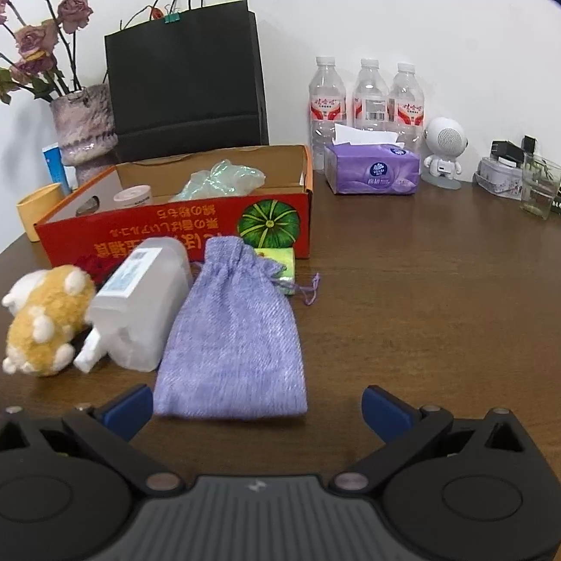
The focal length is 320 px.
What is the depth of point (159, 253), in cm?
22.0
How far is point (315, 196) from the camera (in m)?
0.452
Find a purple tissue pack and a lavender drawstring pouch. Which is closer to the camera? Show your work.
Purple tissue pack: pixel (355, 168), depth ≈ 42.1 cm
Lavender drawstring pouch: pixel (232, 353), depth ≈ 20.8 cm
Compare the depths: 20.8 < 42.1
Closer to the camera: lavender drawstring pouch
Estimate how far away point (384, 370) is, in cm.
20.4
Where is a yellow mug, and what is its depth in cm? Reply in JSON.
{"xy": [41, 201], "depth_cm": 42.9}
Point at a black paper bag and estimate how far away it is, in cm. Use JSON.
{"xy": [184, 77], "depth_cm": 39.3}
